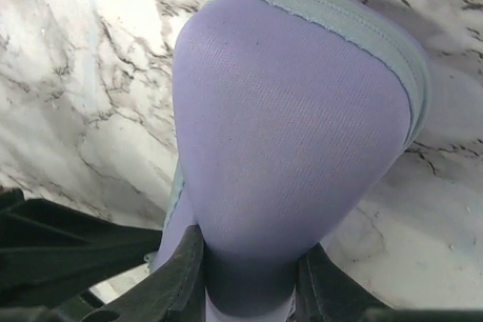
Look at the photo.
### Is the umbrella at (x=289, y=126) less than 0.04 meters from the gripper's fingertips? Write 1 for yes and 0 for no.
0

